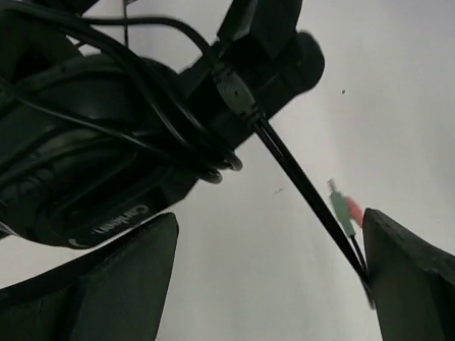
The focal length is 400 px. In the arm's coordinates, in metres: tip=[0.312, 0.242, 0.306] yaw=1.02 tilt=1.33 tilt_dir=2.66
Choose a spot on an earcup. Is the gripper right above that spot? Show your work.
Earcup: at (20, 47)
Where the gripper would land: (362, 303)
Offset right in the picture ≈ -0.098 m
Offset up in the picture ≈ 0.072 m
Picture right, in the arm's axes = (cos(yaw), sin(yaw)) = (cos(1.02), sin(1.02)) = (0.523, 0.852)
Picture up, in the arm's axes = (-sin(yaw), cos(yaw)) = (-0.852, 0.523)
Move = offset right * picture right + offset up * picture up = -0.098 * (0.523, 0.852) + 0.072 * (-0.852, 0.523) = (-0.113, -0.046) m
Goal = tip + move = (0.312, 0.242) + (-0.113, -0.046) = (0.199, 0.196) m
Distance to move = sqrt((-0.113)^2 + (-0.046)^2) = 0.122 m
Lined up (within 0.02 m)? 0.122 >= 0.02, so no
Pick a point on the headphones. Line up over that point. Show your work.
Headphones: at (76, 146)
Where the gripper would land: (362, 303)
Offset right in the picture ≈ -0.056 m
Offset up in the picture ≈ 0.019 m
Picture right, in the arm's axes = (cos(yaw), sin(yaw)) = (cos(1.02), sin(1.02)) = (0.523, 0.852)
Picture up, in the arm's axes = (-sin(yaw), cos(yaw)) = (-0.852, 0.523)
Move = offset right * picture right + offset up * picture up = -0.056 * (0.523, 0.852) + 0.019 * (-0.852, 0.523) = (-0.045, -0.038) m
Goal = tip + move = (0.312, 0.242) + (-0.045, -0.038) = (0.267, 0.204) m
Distance to move = sqrt((-0.045)^2 + (-0.038)^2) = 0.059 m
Lined up already (within 0.02 m)? 0.059 >= 0.02, so no
